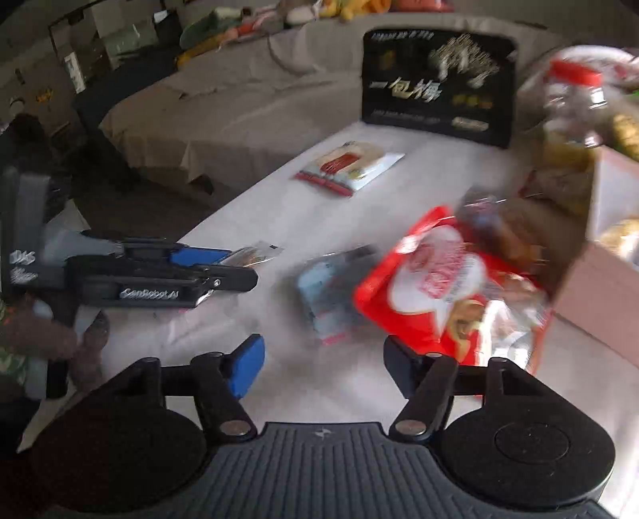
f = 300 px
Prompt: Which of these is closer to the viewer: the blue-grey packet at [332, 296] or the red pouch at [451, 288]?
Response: Closer: the red pouch

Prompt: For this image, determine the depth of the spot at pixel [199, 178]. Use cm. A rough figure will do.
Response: Somewhere near 102cm.

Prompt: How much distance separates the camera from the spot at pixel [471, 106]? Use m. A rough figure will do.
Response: It's 0.32m away.

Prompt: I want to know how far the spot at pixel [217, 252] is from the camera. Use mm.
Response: Approximately 252mm.

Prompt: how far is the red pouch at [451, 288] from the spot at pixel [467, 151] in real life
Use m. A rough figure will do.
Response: Somewhere around 0.26m.

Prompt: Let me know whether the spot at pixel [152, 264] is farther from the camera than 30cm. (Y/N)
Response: N.

